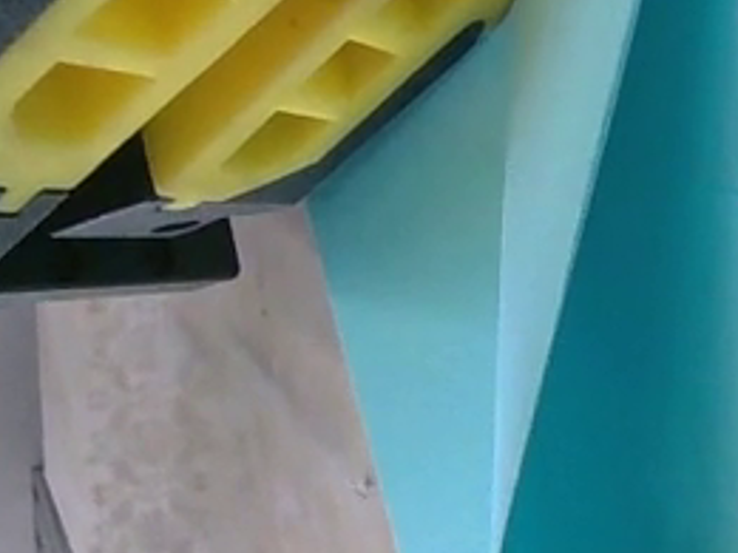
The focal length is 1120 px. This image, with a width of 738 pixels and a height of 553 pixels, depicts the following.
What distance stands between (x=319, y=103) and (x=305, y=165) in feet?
0.05

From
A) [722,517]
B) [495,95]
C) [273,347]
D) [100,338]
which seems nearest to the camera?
[722,517]

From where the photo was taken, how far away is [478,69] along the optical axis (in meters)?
0.12

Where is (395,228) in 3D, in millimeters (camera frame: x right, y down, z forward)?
(3, -6, 133)

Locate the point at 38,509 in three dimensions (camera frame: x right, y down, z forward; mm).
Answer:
(-186, 133, 665)

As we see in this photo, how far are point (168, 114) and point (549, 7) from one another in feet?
0.12

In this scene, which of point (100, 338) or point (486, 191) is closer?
point (486, 191)

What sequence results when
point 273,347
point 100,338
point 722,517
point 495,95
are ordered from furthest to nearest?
point 100,338 → point 273,347 → point 495,95 → point 722,517

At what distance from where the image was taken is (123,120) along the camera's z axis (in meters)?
0.10

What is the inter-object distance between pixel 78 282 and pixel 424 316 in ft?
0.13

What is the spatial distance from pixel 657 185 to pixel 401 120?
1.79 inches

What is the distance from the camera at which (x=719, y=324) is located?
8.6cm

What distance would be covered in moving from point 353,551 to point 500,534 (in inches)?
3.22

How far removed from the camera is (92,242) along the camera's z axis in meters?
0.14

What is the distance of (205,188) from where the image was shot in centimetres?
11.7

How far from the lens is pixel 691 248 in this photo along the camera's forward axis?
3.46 inches

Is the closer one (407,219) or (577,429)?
(577,429)

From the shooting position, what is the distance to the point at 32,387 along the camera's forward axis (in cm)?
65.6

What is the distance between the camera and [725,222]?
0.278 feet

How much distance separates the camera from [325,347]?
0.19 metres

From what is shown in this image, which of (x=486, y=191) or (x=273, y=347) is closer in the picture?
(x=486, y=191)

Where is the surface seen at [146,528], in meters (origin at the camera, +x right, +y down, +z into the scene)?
(-0.067, 0.077, 0.349)
